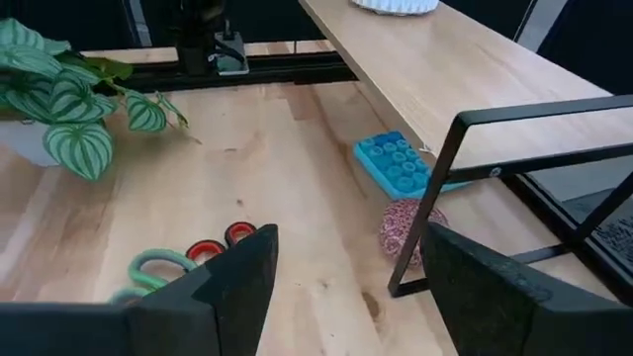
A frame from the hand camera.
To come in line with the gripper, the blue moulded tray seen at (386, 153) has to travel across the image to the left.
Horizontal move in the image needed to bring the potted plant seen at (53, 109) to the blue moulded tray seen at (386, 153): right.
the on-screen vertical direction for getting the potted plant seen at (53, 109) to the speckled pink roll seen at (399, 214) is down
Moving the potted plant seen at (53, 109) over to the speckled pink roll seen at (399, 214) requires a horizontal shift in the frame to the right.
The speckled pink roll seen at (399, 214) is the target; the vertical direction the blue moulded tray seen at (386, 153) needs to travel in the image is down.
